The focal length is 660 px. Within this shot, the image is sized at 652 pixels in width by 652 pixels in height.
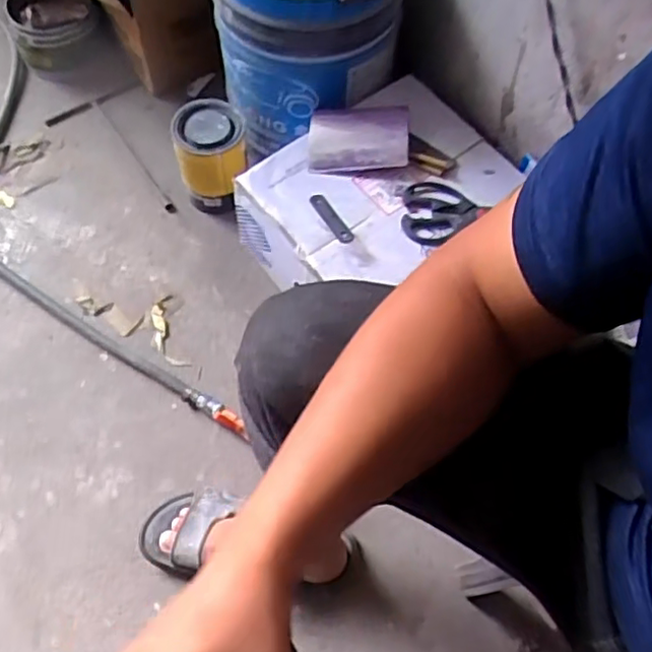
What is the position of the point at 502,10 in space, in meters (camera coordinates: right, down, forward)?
(0.236, -0.422, 0.878)

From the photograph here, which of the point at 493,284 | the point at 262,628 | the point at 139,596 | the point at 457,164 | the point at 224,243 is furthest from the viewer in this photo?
the point at 224,243

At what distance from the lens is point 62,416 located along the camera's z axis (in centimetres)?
93.5

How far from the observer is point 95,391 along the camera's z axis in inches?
37.54

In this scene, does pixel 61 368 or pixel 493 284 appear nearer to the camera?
pixel 493 284

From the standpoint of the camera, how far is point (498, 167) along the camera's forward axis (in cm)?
94.7

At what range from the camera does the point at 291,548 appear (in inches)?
12.85

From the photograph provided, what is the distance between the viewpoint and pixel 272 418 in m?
0.48

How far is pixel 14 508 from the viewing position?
2.796 feet

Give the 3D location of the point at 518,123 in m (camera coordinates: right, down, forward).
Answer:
(0.273, -0.287, 0.931)

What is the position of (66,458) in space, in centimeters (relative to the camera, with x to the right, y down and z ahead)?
(-35.8, 18.3, 90.5)

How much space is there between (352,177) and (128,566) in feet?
1.97

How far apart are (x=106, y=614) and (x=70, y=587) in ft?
0.19

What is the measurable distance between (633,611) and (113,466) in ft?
2.27

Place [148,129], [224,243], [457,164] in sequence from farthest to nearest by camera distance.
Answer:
[148,129]
[224,243]
[457,164]

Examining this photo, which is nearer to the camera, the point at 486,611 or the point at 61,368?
the point at 486,611

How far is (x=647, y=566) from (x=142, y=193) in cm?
96.3

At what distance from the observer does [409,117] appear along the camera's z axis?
0.94 meters

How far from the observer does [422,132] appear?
942mm

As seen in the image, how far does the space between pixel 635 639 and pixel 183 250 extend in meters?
0.85

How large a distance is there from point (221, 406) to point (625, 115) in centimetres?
70.7

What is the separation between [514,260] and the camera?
0.36 metres

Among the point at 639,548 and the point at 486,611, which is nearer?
the point at 639,548
